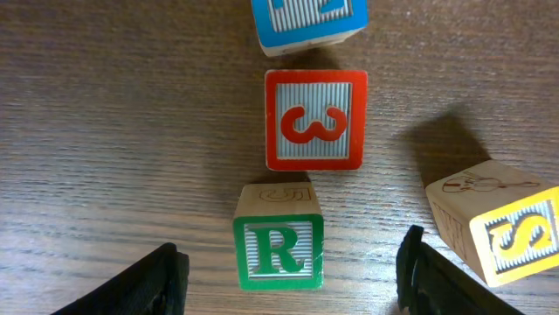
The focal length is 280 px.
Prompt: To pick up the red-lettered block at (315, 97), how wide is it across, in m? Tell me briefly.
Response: The red-lettered block at (315, 97) is roughly 0.030 metres across.

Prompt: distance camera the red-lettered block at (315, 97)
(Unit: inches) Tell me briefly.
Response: From the viewpoint of this photo, the red-lettered block at (315, 97) is 3.3 inches away.

